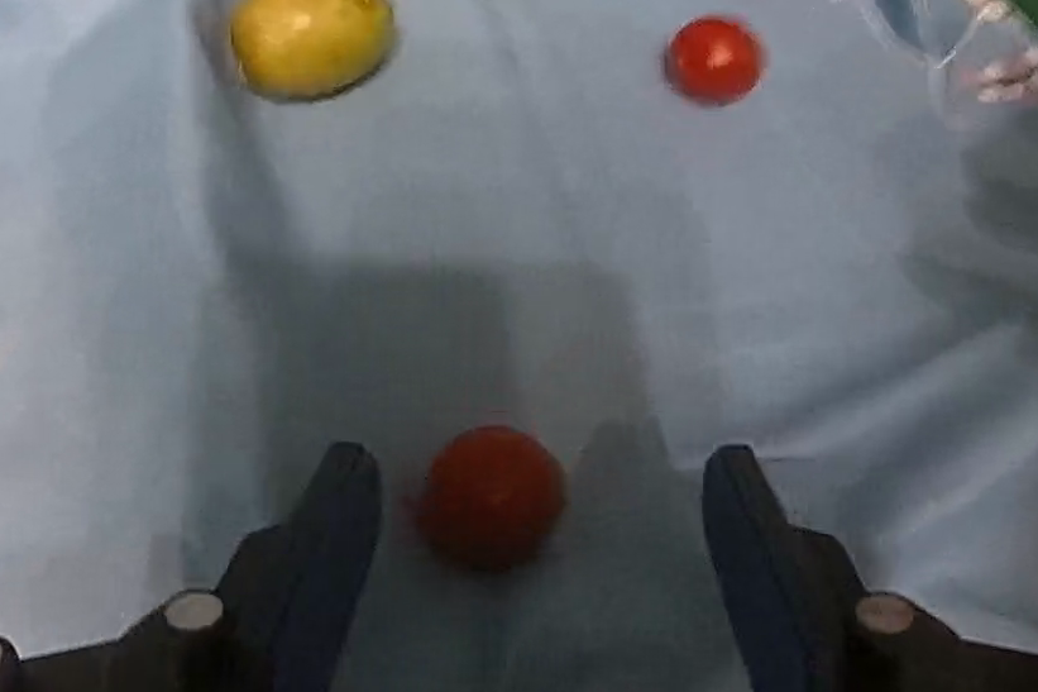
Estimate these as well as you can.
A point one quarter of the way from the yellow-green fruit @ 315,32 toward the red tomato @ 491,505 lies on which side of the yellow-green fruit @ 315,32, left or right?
Right.
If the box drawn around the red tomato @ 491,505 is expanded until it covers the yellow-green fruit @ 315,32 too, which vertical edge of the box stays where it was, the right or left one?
Right.
